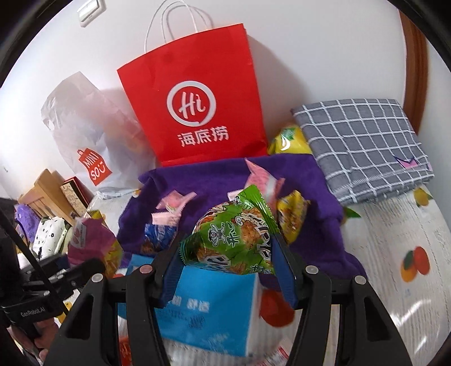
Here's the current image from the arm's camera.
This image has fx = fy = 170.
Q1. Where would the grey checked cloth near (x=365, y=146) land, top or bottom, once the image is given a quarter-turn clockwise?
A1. Bottom

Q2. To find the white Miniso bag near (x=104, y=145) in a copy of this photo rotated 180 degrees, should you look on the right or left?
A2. Right

